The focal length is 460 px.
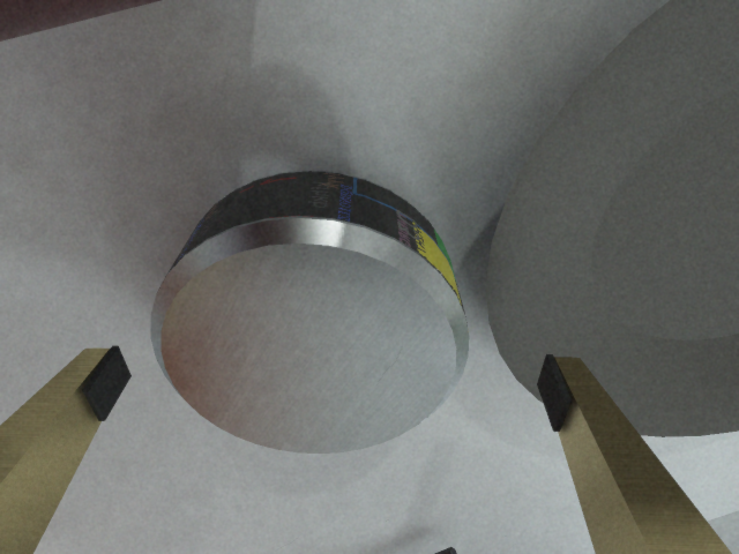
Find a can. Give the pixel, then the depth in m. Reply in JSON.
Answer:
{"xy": [312, 315], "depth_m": 0.112}

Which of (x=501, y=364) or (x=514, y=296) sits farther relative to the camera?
(x=501, y=364)

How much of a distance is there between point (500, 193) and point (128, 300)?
0.405 ft

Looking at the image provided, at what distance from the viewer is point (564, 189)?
11.7 centimetres

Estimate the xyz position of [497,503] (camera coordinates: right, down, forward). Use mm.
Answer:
(63, 112, 229)

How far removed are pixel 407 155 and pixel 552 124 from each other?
3.8 centimetres

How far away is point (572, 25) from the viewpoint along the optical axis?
108 mm

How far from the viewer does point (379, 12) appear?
10.6 cm

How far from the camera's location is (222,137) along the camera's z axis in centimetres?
12.2

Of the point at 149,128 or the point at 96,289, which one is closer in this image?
the point at 149,128

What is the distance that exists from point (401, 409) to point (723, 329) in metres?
0.116

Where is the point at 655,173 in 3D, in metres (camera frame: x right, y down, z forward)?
(0.077, -0.028, 0.125)

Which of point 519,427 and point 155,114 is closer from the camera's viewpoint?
point 155,114

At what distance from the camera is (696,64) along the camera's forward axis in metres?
0.102

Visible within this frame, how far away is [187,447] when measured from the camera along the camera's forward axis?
20.0 cm

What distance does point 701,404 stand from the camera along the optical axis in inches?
6.46

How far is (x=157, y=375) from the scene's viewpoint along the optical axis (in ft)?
0.572

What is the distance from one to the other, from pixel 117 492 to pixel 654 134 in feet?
0.849
